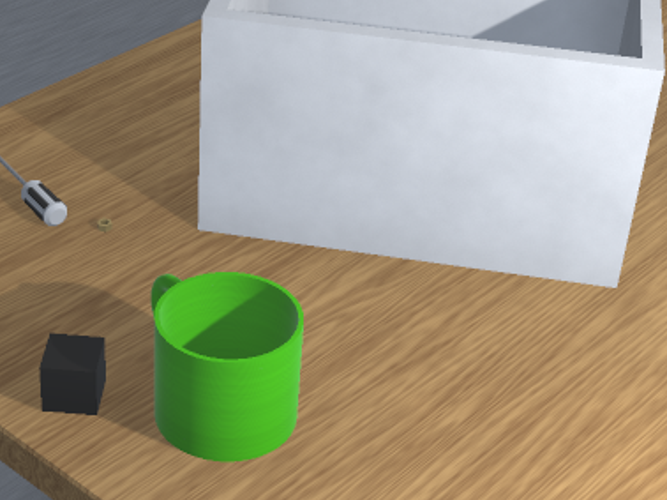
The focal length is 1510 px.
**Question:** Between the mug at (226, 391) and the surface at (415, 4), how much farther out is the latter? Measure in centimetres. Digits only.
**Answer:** 31.1

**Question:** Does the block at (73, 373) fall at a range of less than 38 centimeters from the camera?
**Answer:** no

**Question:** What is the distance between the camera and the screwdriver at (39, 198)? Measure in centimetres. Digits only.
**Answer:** 108.2

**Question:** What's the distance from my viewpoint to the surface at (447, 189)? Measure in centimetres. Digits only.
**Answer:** 104.7

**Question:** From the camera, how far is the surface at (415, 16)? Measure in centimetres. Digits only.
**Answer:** 118.3

